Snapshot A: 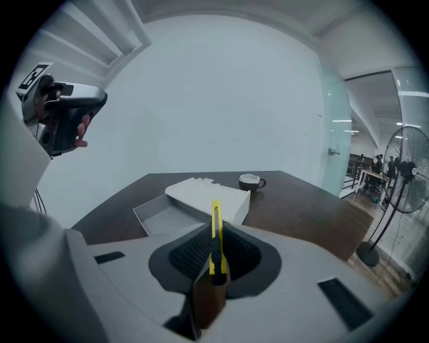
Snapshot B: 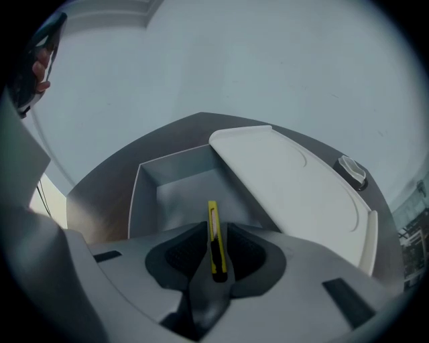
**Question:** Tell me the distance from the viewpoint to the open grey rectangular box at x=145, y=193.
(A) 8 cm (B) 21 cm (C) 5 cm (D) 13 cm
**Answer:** (D) 13 cm

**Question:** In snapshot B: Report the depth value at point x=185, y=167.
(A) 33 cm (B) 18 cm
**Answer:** (B) 18 cm

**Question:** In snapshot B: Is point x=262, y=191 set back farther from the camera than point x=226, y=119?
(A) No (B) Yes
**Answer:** (A) No

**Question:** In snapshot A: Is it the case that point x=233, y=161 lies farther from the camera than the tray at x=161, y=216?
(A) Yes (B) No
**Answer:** (A) Yes

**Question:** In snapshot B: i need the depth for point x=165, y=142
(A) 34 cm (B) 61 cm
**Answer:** (A) 34 cm

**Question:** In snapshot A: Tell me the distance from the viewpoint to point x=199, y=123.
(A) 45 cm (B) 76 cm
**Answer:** (B) 76 cm

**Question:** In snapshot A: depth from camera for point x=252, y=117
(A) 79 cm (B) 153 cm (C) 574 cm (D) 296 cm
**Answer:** (A) 79 cm

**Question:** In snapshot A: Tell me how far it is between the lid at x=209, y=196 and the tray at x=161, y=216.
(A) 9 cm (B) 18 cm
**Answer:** (B) 18 cm

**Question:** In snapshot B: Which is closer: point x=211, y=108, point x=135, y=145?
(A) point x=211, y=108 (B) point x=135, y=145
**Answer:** (B) point x=135, y=145

